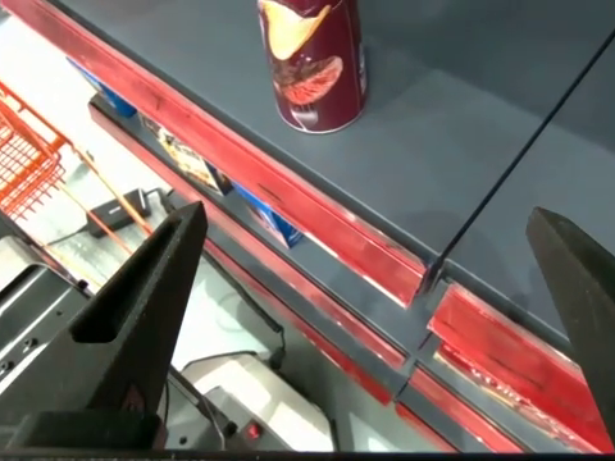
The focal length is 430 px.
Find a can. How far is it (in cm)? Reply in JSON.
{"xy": [311, 31], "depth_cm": 22.1}
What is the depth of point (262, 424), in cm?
95.2
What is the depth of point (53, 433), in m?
0.061
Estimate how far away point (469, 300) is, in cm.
24.1
